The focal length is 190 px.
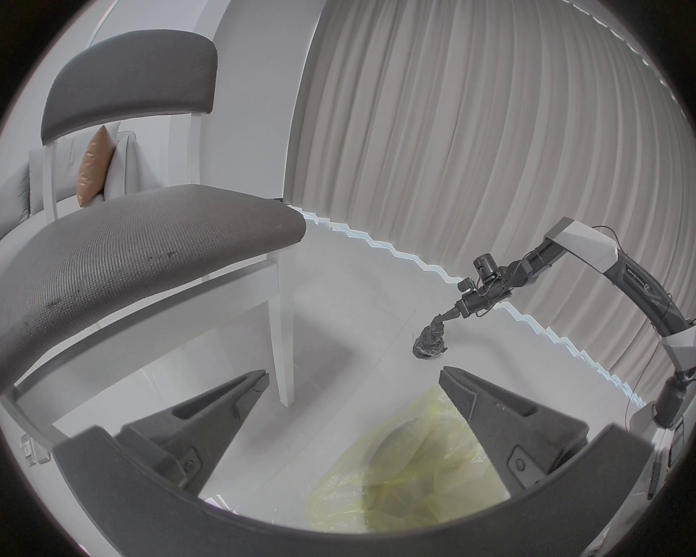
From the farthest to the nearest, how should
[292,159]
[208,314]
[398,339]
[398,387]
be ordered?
[292,159] → [398,339] → [398,387] → [208,314]

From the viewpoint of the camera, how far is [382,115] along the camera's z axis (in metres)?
1.113

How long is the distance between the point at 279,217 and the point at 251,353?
0.488 m

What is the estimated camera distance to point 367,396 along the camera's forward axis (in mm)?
462

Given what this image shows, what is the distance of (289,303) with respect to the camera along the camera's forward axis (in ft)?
0.771

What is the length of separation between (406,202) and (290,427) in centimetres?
141.1

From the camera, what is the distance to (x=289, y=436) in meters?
0.337

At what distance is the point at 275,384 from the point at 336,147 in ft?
5.651

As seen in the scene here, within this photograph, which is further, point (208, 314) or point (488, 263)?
point (488, 263)

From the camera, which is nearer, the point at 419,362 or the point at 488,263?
the point at 488,263

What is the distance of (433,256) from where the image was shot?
126.8 cm

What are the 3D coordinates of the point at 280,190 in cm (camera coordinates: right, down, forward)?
(-76.0, -99.7, 191.1)

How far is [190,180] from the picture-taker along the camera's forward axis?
0.313 m

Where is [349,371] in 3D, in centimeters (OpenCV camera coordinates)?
(0.4, 27.2, 52.1)

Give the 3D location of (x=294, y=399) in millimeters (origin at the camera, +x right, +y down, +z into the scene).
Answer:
(-139, 304, 418)

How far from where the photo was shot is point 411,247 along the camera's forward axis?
4.504ft

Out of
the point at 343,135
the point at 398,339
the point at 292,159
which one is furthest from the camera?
the point at 292,159

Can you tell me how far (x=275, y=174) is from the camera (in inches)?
68.87

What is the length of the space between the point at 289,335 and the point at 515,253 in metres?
1.340

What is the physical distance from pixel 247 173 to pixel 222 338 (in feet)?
5.427

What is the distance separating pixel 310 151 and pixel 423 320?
178.1cm

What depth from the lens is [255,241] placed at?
0.448 ft

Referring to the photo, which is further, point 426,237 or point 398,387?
point 426,237
